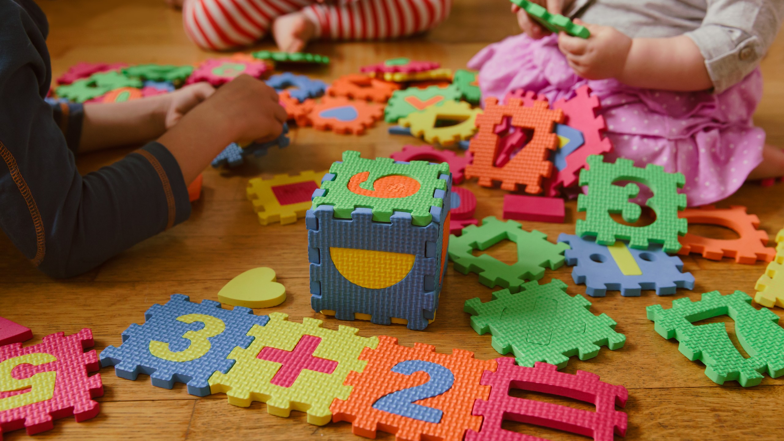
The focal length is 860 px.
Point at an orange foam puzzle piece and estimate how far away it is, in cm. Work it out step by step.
Position in the image: (526, 156)
Opposite edges: (484, 186), (546, 101)
Size in the image = √((546 − 484)² + (186 − 101)²) = 105 px
Real size ≈ 11.8 cm
Distance from the camera = focal length × real size ÷ size in the image = 860 × 11.8 ÷ 105 = 96.6 cm
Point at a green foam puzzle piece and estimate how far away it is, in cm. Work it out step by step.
Position in the image: (543, 324)
Opposite edges: (463, 308), (625, 337)
Size in the image = √((625 − 463)² + (337 − 308)²) = 165 px
Real size ≈ 14.0 cm
Distance from the camera = focal length × real size ÷ size in the image = 860 × 14.0 ÷ 165 = 73.0 cm
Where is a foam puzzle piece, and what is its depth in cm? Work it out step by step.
Position in the image: (182, 343)
Opposite edges: (102, 365), (266, 321)
Size in the image = √((266 − 102)² + (365 − 321)²) = 170 px
Real size ≈ 14.0 cm
Distance from the camera = focal length × real size ÷ size in the image = 860 × 14.0 ÷ 170 = 70.8 cm
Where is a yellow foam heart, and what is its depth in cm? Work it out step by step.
Position in the image: (253, 289)
Opposite edges: (218, 293), (284, 286)
Size in the image = √((284 − 218)² + (293 − 286)²) = 66 px
Real size ≈ 6.0 cm
Distance from the camera = focal length × real size ÷ size in the image = 860 × 6.0 ÷ 66 = 78.2 cm
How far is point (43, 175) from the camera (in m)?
0.748
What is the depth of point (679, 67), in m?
0.896
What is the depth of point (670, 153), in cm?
92.8
